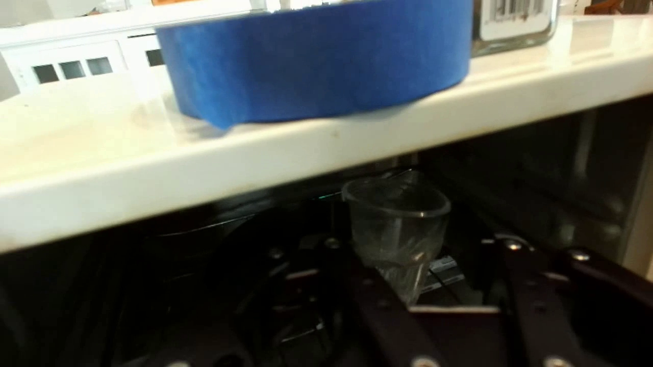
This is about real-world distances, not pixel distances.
Q: distance between the point at [9, 225] and the point at [188, 178]?
Answer: 36 mm
Given 200 mm, is the point at [525, 33] nearer the camera than that?
Answer: yes
Between the point at [525, 33] and the point at [528, 155], how far is it?
Answer: 105 mm
depth of the point at [515, 154]
Answer: 239 mm
